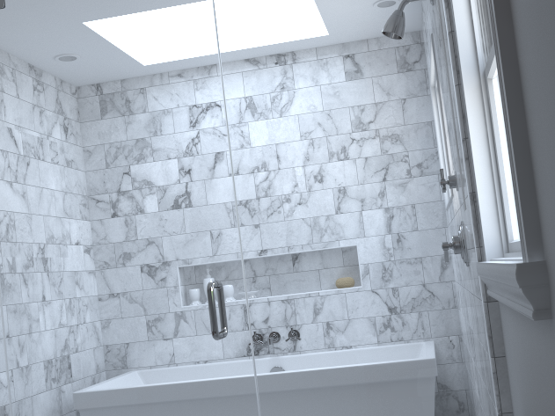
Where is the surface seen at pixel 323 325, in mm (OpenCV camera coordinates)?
(372, 958, 6304)

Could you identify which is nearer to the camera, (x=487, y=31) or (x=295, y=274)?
(x=487, y=31)

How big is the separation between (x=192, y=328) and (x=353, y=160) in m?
2.08

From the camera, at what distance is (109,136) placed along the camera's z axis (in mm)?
7340

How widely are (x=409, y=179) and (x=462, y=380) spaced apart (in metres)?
1.82

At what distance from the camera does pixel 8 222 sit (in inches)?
245

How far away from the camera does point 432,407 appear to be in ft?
18.0

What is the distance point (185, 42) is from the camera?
24.6 feet

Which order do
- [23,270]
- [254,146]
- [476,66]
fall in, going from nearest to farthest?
[476,66] → [23,270] → [254,146]

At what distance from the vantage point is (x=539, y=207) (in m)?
1.25

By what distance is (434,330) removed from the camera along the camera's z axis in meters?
6.39

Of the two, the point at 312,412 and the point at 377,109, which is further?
the point at 377,109

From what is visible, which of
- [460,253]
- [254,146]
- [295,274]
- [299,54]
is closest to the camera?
[460,253]

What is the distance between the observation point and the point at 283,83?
741cm

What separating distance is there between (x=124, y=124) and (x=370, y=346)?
3.11m

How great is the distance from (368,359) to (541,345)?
4.85 metres

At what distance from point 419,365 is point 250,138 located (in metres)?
2.69

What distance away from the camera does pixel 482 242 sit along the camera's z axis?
2223 mm

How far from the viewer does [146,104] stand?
24.4 feet

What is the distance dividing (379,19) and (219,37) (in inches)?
60.2

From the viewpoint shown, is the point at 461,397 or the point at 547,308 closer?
the point at 547,308

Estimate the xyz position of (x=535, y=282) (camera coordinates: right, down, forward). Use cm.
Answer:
(42, 12, 125)

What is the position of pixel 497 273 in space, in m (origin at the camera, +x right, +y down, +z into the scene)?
(0.45, 0.14, 1.59)
